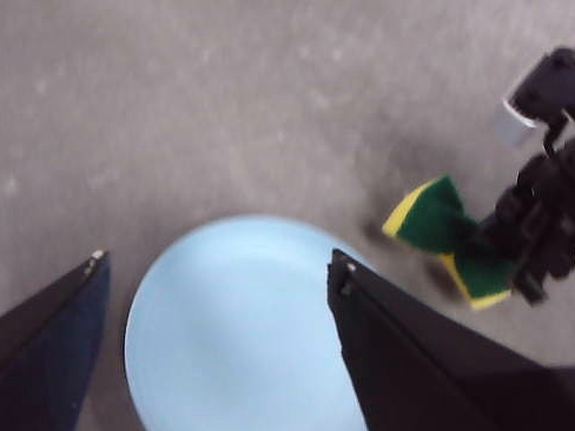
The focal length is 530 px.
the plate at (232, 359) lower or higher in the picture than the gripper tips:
Lower.
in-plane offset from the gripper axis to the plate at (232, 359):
Right: 9 millimeters, down: 196 millimeters.
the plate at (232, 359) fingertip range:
276 millimeters.
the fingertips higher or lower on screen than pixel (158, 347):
Higher.
